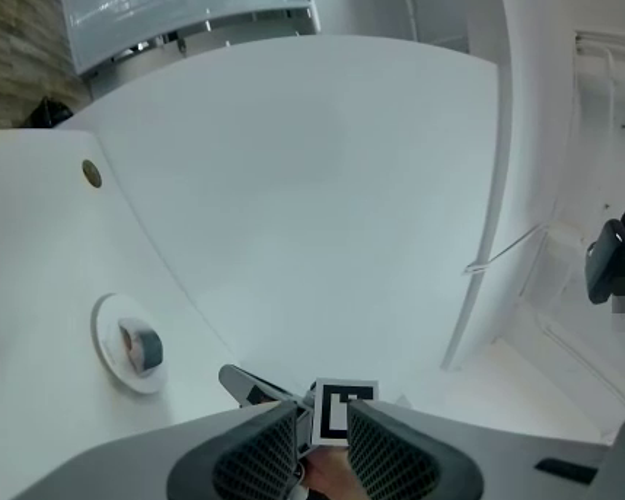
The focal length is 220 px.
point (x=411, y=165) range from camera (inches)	27.8
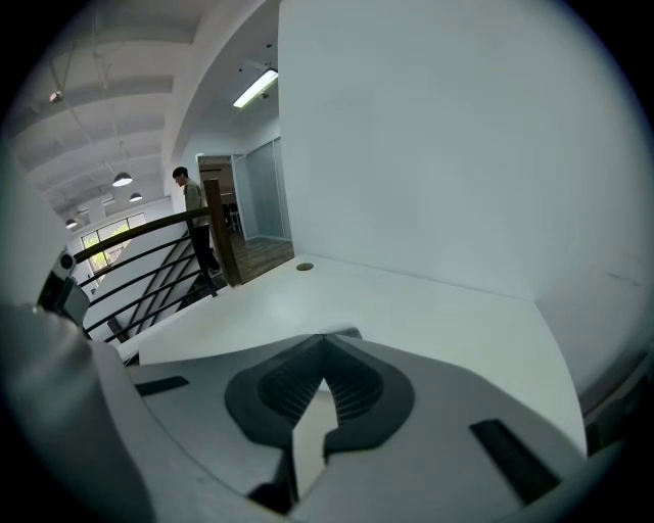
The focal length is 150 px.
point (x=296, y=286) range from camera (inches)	16.6
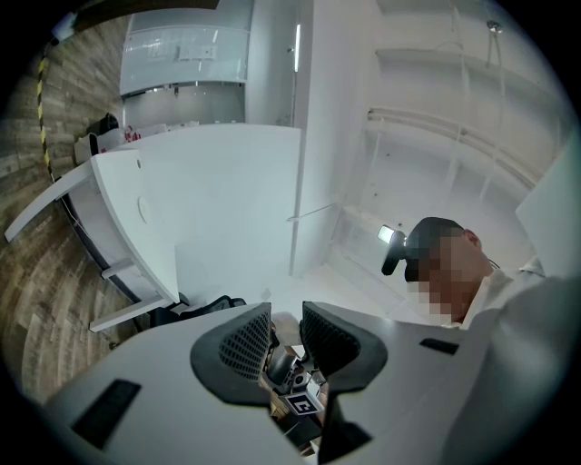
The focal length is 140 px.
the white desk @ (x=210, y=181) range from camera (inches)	38.4
